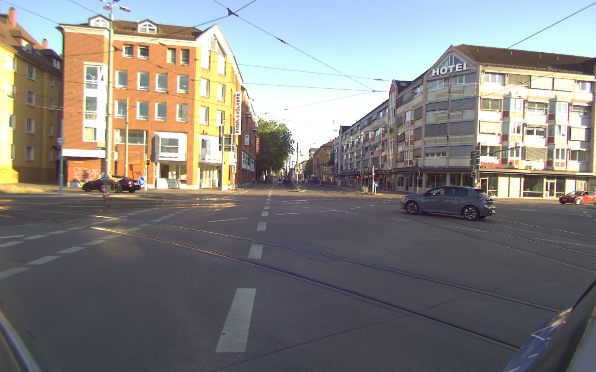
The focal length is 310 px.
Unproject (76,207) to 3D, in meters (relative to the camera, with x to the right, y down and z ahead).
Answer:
(-8.94, 1.00, 12.64)

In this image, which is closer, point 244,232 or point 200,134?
point 244,232

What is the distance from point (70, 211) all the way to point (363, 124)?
71.3 metres

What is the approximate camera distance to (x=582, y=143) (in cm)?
4147

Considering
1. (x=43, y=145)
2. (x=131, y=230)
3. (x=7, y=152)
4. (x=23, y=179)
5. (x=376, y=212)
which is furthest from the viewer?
(x=43, y=145)

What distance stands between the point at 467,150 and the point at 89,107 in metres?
45.6

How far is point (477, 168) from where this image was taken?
121ft

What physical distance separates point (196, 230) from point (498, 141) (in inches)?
1714

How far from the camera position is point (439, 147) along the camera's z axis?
42.2 m

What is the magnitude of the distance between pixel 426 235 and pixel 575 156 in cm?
4739

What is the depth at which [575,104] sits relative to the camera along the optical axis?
136 ft

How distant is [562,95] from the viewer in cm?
4041

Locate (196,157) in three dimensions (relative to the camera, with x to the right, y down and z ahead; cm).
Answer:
(-1152, -282, 3647)

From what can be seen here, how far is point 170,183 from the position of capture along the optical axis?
37220 mm

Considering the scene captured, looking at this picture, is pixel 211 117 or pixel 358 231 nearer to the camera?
pixel 358 231

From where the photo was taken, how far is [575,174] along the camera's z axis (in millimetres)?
41508

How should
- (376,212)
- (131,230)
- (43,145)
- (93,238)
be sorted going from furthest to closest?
(43,145) > (376,212) > (131,230) > (93,238)

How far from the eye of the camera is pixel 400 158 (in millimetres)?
52965

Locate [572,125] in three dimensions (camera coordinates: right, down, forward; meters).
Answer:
(37.28, -7.41, 41.31)

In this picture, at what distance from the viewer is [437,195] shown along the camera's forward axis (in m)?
14.1

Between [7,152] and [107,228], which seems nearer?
[107,228]

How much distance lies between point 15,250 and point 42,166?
4506 centimetres

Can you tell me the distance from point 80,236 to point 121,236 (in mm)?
851
